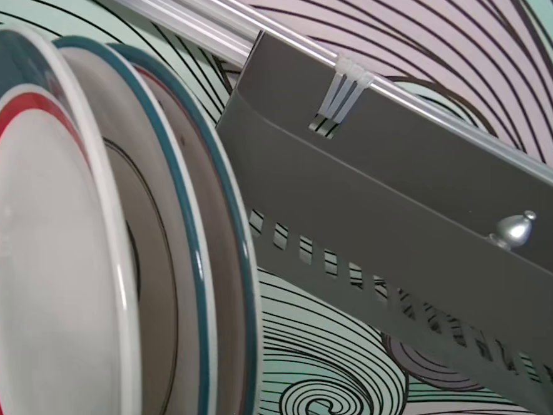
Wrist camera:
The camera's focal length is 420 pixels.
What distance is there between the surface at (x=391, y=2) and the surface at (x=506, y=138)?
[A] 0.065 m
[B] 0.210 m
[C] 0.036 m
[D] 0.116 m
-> D
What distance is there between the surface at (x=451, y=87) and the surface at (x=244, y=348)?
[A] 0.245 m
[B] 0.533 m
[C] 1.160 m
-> A
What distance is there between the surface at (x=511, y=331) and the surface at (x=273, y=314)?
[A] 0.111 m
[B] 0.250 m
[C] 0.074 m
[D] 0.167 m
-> B
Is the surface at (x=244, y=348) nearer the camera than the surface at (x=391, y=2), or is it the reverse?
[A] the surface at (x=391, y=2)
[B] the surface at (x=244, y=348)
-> B
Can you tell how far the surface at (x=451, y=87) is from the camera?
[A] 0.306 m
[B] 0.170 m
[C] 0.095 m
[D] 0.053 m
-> A
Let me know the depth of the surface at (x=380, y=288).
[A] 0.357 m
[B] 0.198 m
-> B
